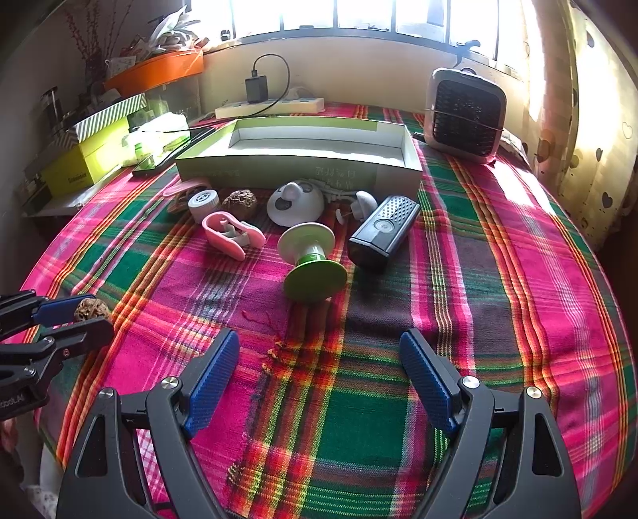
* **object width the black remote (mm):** 26
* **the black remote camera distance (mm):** 143
